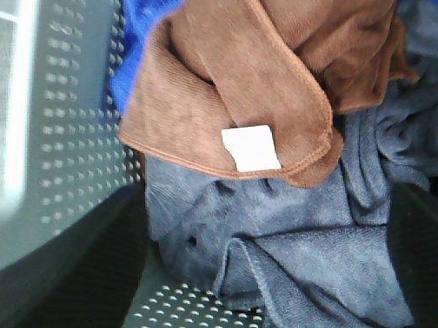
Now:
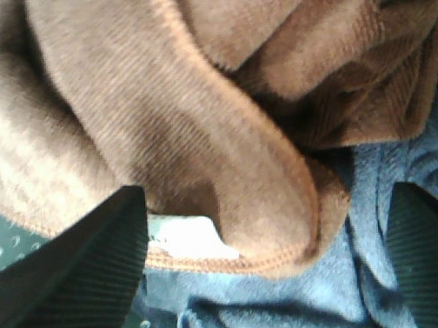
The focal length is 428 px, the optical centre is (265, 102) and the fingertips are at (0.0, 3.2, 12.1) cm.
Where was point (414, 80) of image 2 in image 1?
[376, 74]
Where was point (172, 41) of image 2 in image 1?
[267, 32]
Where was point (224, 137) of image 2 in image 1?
[285, 82]
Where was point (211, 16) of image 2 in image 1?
[284, 23]
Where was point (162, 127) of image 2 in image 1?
[253, 77]
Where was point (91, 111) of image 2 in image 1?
[218, 68]
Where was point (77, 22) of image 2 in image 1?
[216, 27]
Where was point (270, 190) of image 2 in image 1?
[304, 115]
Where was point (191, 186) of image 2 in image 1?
[262, 115]
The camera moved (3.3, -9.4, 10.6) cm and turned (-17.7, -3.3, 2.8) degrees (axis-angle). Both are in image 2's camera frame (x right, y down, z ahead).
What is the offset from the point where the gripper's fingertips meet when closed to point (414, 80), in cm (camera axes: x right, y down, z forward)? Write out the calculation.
In image 1: (376, 74)
Lens distortion: small
Corrected for the turn = (376, 74) rotated by (17.7, 3.3, -2.8) degrees = (407, -75)
Shift in y = -75 − 80 = -155 px
Pixels from centre = -75 − 102 = -177 px
Depth = (focal length × move down − pixels from centre × move ahead) ÷ shift = (428 × (-9.4) − (-177) × 10.6) ÷ (-155) = (-4023.2 − (-1876.2)) ÷ (-155) = -2147 ÷ (-155) = 13.9 cm
Right of the camera = (x − centre x) × depth ÷ focal length = (414 − 265) × 13.9 ÷ 428 = 4.8 cm
Down from the camera = (y − centre y) × depth ÷ focal length = (80 − 102) × 13.9 ÷ 428 = -0.7 cm
Offset = (right, down, depth) − fingertips = (4.8, -0.7, 13.9) − (0.0, 3.2, 12.1) = (4.8, -3.9, 1.8) cm
Between the fingers? no
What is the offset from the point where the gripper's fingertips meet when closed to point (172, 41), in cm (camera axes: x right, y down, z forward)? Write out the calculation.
In image 1: (267, 32)
Lens distortion: small
Corrected for the turn = (267, 32) rotated by (17.7, 3.3, -2.8) degrees = (286, -117)
Shift in y = -117 − 41 = -158 px
Pixels from centre = -117 − 102 = -219 px
Depth = (focal length × move down − pixels from centre × move ahead) ÷ shift = (428 × (-9.4) − (-219) × 10.6) ÷ (-158) = (-4023.2 − (-2321.4)) ÷ (-158) = -1701.8 ÷ (-158) = 10.8 cm
Right of the camera = (x − centre x) × depth ÷ focal length = (172 − 265) × 10.8 ÷ 428 = -2.3 cm
Down from the camera = (y − centre y) × depth ÷ focal length = (41 − 102) × 10.8 ÷ 428 = -1.5 cm
Offset = (right, down, depth) − fingertips = (-2.3, -1.5, 10.8) − (0.0, 3.2, 12.1) = (-2.3, -4.7, -1.3) cm
Between the fingers? no
